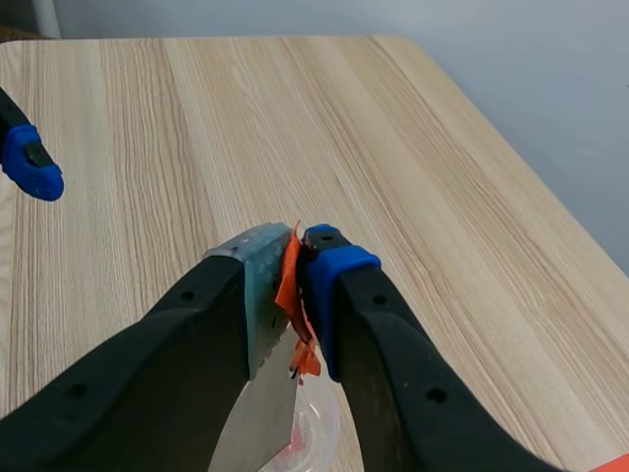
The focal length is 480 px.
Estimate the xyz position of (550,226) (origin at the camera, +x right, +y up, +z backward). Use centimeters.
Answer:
(26.2, 1.0, -51.5)

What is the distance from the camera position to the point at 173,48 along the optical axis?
2.160 ft

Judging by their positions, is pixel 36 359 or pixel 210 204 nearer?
pixel 36 359

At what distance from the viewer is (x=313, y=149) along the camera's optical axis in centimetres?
55.3

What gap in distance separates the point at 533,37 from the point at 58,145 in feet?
2.223

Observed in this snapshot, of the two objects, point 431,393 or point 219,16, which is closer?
point 431,393

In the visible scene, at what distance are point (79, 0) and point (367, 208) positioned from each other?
75.0 centimetres

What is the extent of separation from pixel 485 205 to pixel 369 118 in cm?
18.7

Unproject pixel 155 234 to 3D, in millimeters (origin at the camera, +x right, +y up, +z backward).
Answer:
(-143, 2, -443)

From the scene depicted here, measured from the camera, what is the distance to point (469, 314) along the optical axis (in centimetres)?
42.4

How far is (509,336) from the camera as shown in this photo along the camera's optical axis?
16.27 inches

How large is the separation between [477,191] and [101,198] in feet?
1.297

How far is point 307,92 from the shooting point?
63.0cm

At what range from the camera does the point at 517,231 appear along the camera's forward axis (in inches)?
19.83

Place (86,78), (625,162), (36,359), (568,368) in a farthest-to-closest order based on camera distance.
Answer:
(625,162), (86,78), (568,368), (36,359)

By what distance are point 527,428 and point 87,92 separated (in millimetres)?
571

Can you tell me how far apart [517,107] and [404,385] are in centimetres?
85.3

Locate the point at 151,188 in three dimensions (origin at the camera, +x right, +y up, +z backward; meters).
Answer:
(-0.159, 0.047, -0.481)

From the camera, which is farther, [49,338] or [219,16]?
[219,16]

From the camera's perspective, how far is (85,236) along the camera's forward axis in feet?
1.420

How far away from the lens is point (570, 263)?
1.581 ft

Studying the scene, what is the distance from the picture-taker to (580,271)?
0.477 metres

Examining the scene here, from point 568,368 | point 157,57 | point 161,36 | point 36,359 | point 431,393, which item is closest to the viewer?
point 431,393
